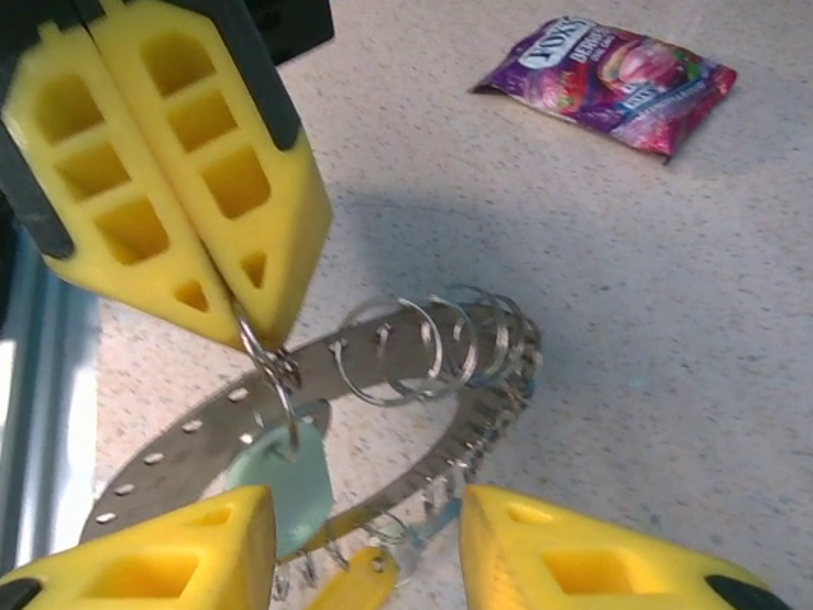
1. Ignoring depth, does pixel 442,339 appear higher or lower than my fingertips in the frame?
Higher
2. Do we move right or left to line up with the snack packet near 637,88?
Right
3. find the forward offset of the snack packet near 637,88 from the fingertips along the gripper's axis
38.0 cm
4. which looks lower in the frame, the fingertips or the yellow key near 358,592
The yellow key near 358,592
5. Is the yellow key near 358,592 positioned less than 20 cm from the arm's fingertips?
Yep
